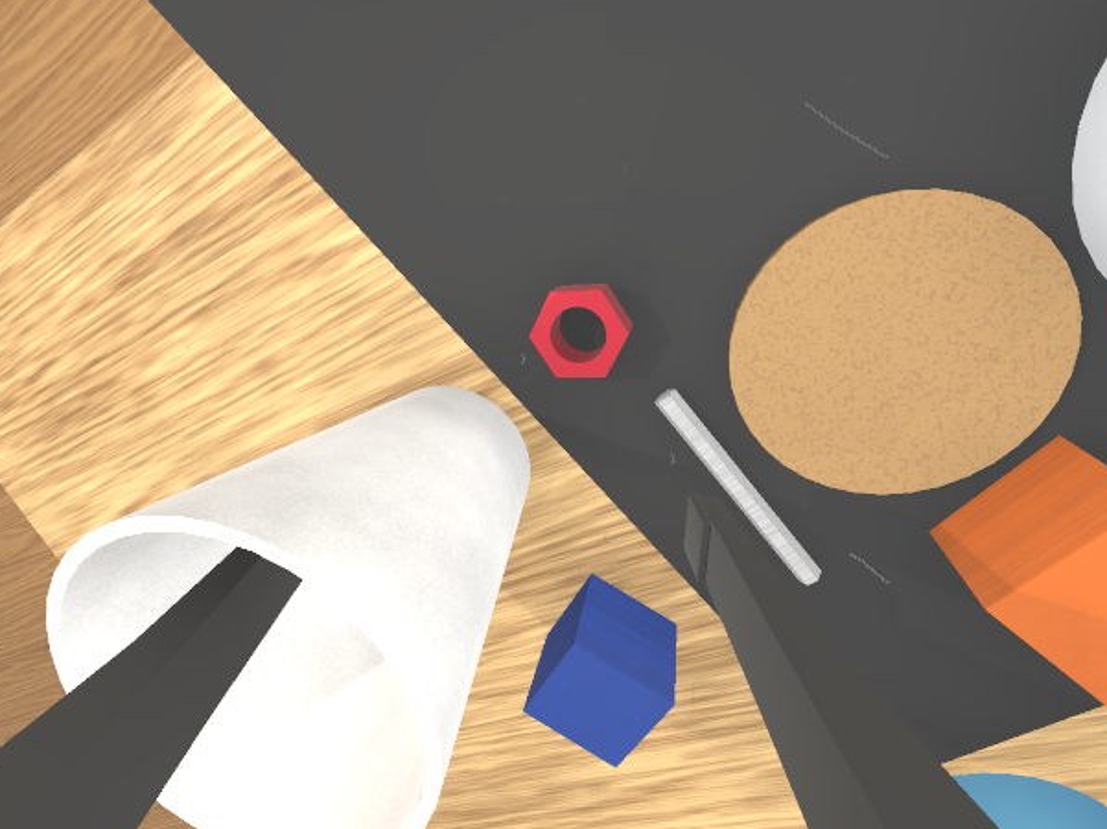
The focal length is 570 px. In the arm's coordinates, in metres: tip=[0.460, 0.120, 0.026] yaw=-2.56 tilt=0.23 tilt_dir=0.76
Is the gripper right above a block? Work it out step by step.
Block: at (605, 671)
Going straight down, the gripper lands at: (550, 442)
Offset right in the image: about 0.025 m
Offset up in the image: about -0.060 m
Image right, in the arm's axes = (cos(yaw), sin(yaw)) = (cos(-2.56), sin(-2.56)) = (-0.836, -0.549)
Image up, in the arm's axes = (-sin(yaw), cos(yaw)) = (0.549, -0.836)
Move = offset right * image right + offset up * image up = 0.025 * (-0.836, -0.549) + (-0.060) * (0.549, -0.836) = (-0.054, 0.036) m
Target = tip + move = (0.460, 0.120) + (-0.054, 0.036) = (0.406, 0.156) m
Distance to move = sqrt((-0.054)^2 + 0.036^2) = 0.065 m
Lined up (within 0.02 m)? 0.065 >= 0.02, so no
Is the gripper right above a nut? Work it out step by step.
Nut: at (568, 354)
Going straight down, the gripper lands at: (550, 442)
Offset right in the image: about 0.007 m
Offset up in the image: about 0.034 m
Image right, in the arm's axes = (cos(yaw), sin(yaw)) = (cos(-2.56), sin(-2.56)) = (-0.836, -0.549)
Image up, in the arm's axes = (-sin(yaw), cos(yaw)) = (0.549, -0.836)
Move = offset right * image right + offset up * image up = 0.007 * (-0.836, -0.549) + 0.034 * (0.549, -0.836) = (0.013, -0.032) m
Target = tip + move = (0.460, 0.120) + (0.013, -0.032) = (0.473, 0.088) m
Distance to move = sqrt(0.013^2 + (-0.032)^2) = 0.035 m
Lined up (within 0.02 m)? 0.035 >= 0.02, so no
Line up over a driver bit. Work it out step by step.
Driver bit: at (737, 487)
Going straight down, the gripper lands at: (550, 442)
Offset right in the image: about 0.061 m
Offset up in the image: about -0.005 m
Image right, in the arm's axes = (cos(yaw), sin(yaw)) = (cos(-2.56), sin(-2.56)) = (-0.836, -0.549)
Image up, in the arm's axes = (-sin(yaw), cos(yaw)) = (0.549, -0.836)
Move = offset right * image right + offset up * image up = 0.061 * (-0.836, -0.549) + (-0.005) * (0.549, -0.836) = (-0.054, -0.029) m
Target = tip + move = (0.460, 0.120) + (-0.054, -0.029) = (0.406, 0.091) m
Distance to move = sqrt((-0.054)^2 + (-0.029)^2) = 0.061 m
Already lined up (within 0.02 m)? 0.061 >= 0.02, so no
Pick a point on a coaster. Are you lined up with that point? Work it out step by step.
Coaster: at (905, 341)
Going straight down, the gripper lands at: (550, 442)
Offset right in the image: about 0.100 m
Offset up in the image: about 0.042 m
Image right, in the arm's axes = (cos(yaw), sin(yaw)) = (cos(-2.56), sin(-2.56)) = (-0.836, -0.549)
Image up, in the arm's axes = (-sin(yaw), cos(yaw)) = (0.549, -0.836)
Move = offset right * image right + offset up * image up = 0.100 * (-0.836, -0.549) + 0.042 * (0.549, -0.836) = (-0.061, -0.090) m
Target = tip + move = (0.460, 0.120) + (-0.061, -0.090) = (0.399, 0.030) m
Distance to move = sqrt((-0.061)^2 + (-0.090)^2) = 0.109 m
Lined up (within 0.02 m)? 0.109 >= 0.02, so no
